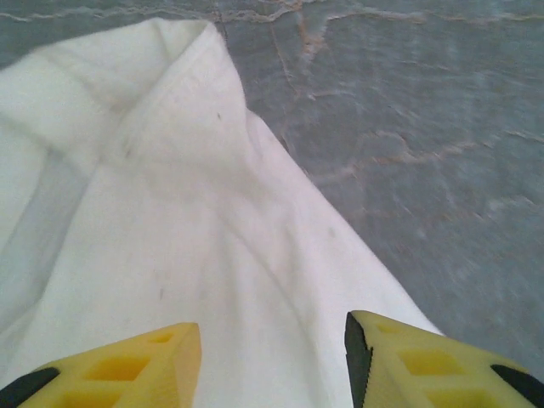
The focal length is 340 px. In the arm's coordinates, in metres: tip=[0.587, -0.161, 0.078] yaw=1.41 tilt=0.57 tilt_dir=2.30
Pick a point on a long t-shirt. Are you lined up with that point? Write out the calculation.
Long t-shirt: at (170, 229)
Where the gripper would land: (228, 285)
Gap right in the picture ≈ -0.023 m
Gap up in the picture ≈ 0.025 m
Picture right, in the arm's axes = (cos(yaw), sin(yaw)) = (cos(1.41), sin(1.41)) = (0.160, 0.987)
Picture up, in the arm's axes = (-sin(yaw), cos(yaw)) = (-0.987, 0.160)
Move = gap right × picture right + gap up × picture up = -0.023 × (0.160, 0.987) + 0.025 × (-0.987, 0.160) = (-0.028, -0.019) m
Goal = tip + move = (0.587, -0.161) + (-0.028, -0.019) = (0.559, -0.180) m
Distance to move = √((-0.028)² + (-0.019)²) = 0.034 m
Lined up (within 0.02 m)? 0.034 ≥ 0.02, so no
